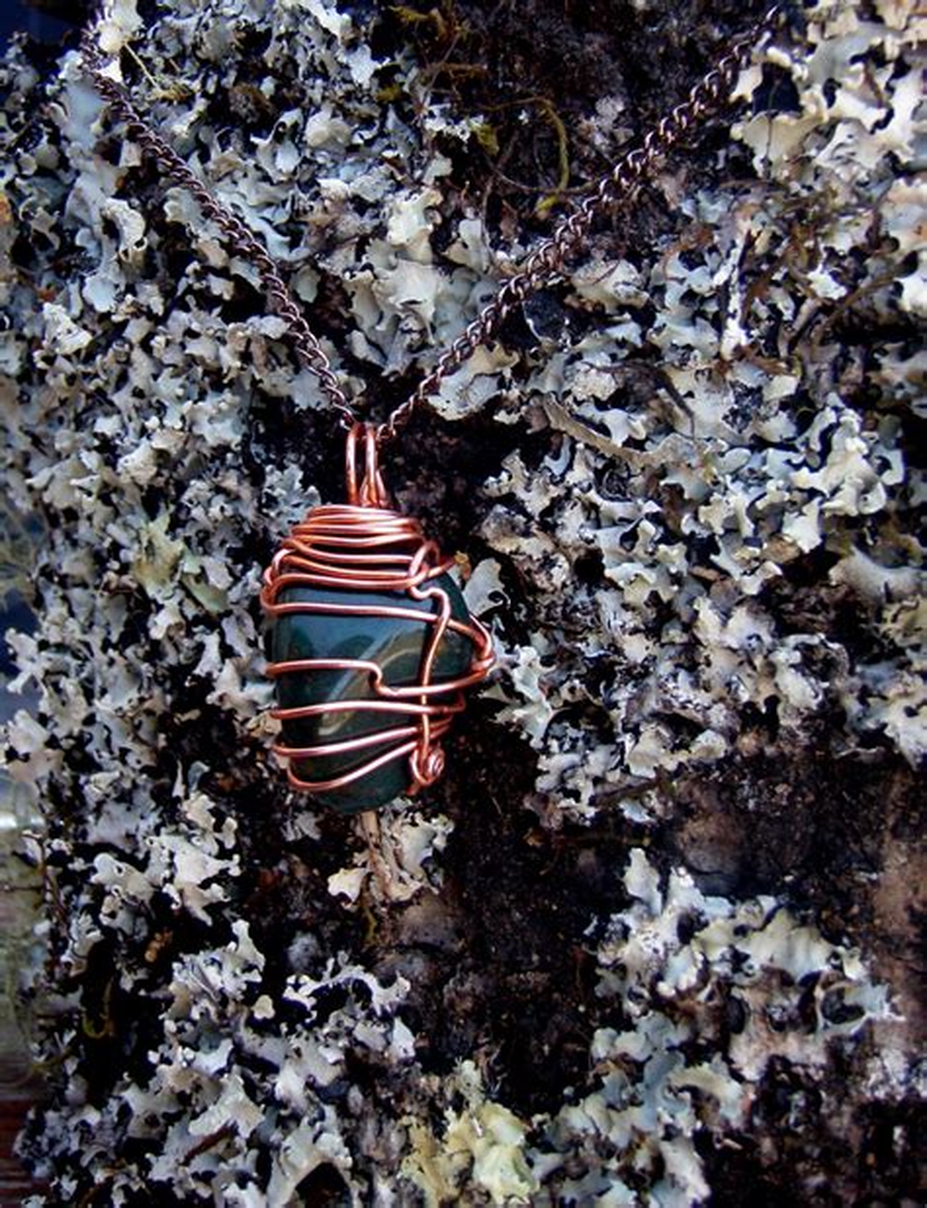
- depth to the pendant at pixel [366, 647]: 203 millimeters.
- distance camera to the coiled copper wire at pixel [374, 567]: 204 millimeters.
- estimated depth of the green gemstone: 203 millimeters.
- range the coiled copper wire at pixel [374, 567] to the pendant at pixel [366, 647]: 8 millimeters.
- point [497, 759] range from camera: 217 millimeters.
